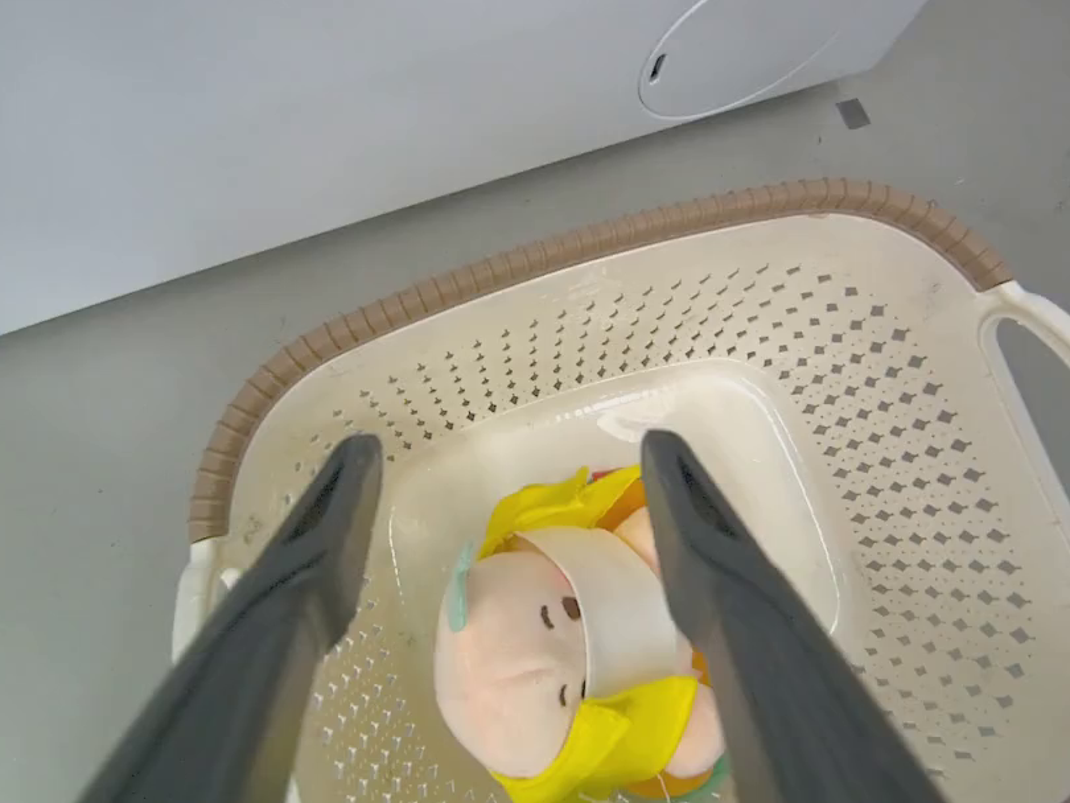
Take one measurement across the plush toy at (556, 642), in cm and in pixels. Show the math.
Actual span ~ 11.1 cm
Endpoints: (508, 498), (608, 796)
Span in pixels = sqrt((608 - 508)**2 + (796 - 498)**2) = 314 px
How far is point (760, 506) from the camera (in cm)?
35.4
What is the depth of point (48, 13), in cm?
19.1
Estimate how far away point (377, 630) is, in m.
0.296
